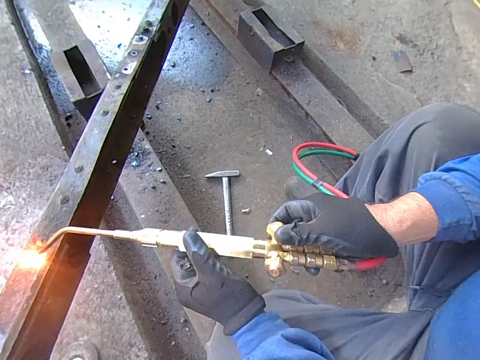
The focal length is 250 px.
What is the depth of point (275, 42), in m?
0.888
